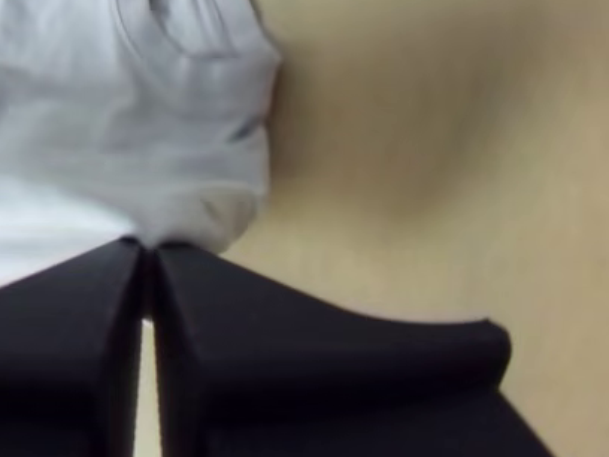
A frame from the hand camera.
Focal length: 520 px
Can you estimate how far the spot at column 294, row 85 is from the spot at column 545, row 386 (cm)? The distance is about 20.1 centimeters.
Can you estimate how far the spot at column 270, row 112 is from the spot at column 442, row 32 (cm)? The distance is about 9.8 centimeters.
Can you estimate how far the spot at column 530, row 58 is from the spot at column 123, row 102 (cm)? The distance is about 21.6 centimeters.
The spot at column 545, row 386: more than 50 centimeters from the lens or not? no
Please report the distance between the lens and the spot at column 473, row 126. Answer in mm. Close to 239 millimeters.
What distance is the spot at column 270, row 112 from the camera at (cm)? The spot at column 270, row 112 sits about 25.3 centimeters away.
